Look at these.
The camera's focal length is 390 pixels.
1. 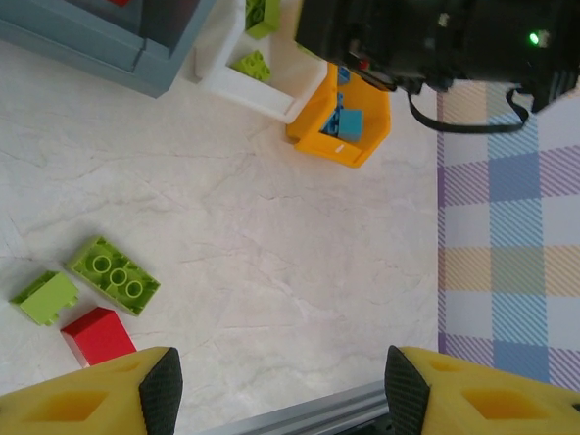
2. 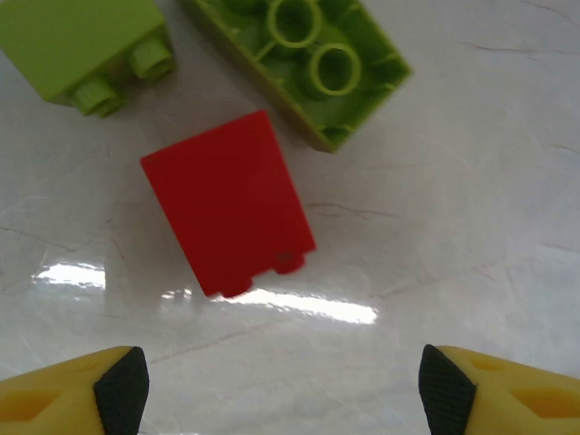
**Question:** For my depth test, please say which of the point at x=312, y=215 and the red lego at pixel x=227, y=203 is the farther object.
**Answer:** point at x=312, y=215

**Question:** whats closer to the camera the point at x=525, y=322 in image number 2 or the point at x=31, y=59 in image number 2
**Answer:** point at x=31, y=59 in image number 2

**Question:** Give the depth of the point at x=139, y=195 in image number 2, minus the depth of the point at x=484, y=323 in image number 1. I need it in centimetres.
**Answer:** -62

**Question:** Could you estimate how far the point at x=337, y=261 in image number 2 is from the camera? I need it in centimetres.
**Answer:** 14

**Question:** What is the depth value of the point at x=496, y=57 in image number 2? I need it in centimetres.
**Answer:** 13

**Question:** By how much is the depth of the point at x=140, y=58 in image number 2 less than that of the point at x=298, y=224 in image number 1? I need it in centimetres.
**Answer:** 38

